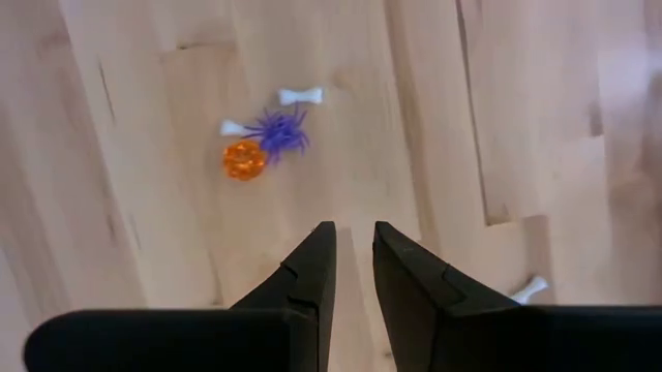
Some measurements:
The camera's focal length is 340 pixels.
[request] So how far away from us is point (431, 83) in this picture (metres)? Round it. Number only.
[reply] 0.20
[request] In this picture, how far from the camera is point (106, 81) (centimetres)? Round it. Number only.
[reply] 19
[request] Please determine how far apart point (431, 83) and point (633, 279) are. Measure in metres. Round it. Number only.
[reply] 0.20
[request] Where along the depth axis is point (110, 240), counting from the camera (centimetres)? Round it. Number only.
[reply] 20
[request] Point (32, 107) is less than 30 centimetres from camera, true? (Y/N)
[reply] Y.
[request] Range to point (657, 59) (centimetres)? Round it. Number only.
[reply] 21
